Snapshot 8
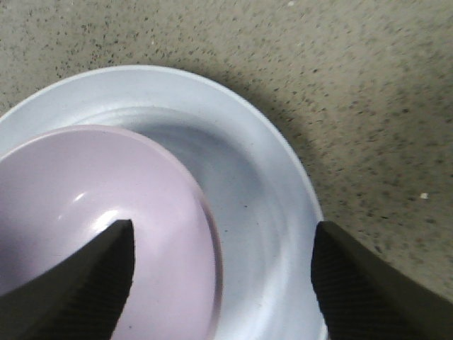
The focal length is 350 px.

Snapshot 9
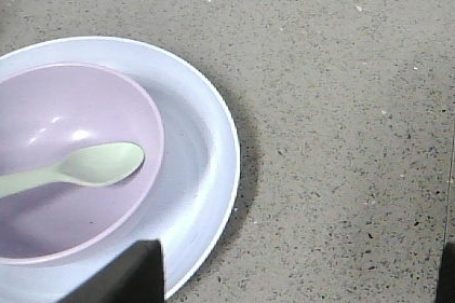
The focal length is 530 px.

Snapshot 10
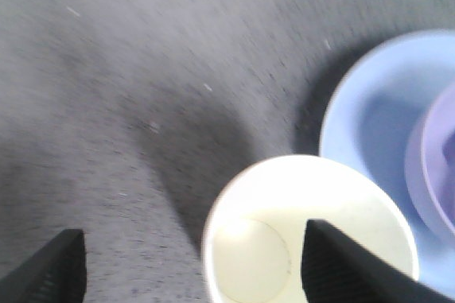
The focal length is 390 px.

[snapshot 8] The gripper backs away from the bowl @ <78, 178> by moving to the right.
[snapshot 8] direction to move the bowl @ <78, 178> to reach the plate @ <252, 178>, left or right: right
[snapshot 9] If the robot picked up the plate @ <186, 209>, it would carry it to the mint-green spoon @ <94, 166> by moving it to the left in the frame.
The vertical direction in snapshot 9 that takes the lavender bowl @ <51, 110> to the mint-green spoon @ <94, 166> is down.
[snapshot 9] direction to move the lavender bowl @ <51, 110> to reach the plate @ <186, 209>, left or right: right
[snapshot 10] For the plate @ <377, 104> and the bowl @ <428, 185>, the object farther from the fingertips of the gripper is the plate.
